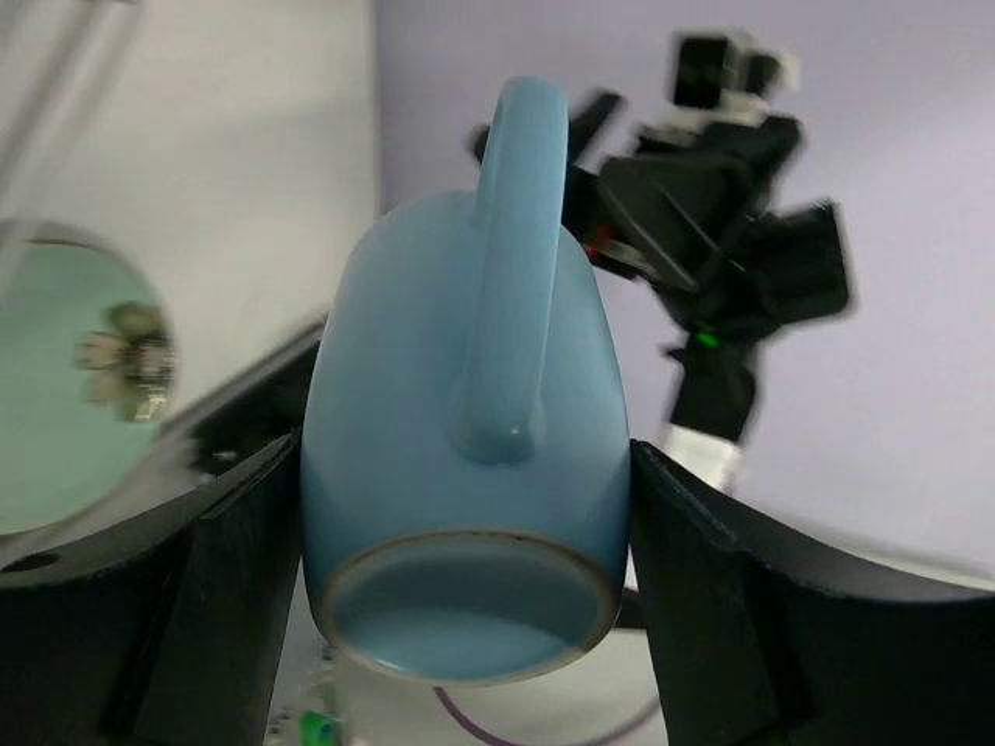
how wide would u say the light-blue cup seen at (464, 462) is -> 66 millimetres
What is the longest measurement of the light-blue cup seen at (464, 462)? -> 111 millimetres
How far does the camera sit from the light-blue cup seen at (464, 462)? -> 105 millimetres
